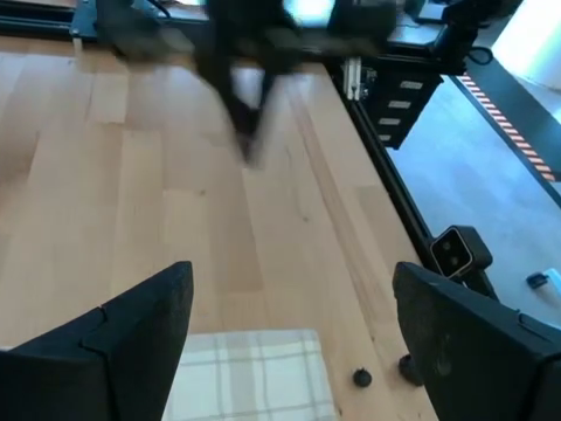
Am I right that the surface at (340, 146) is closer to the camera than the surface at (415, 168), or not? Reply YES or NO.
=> YES
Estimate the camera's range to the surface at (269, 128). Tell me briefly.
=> That's 0.535 meters.
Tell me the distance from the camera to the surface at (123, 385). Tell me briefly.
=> It's about 0.063 meters away.
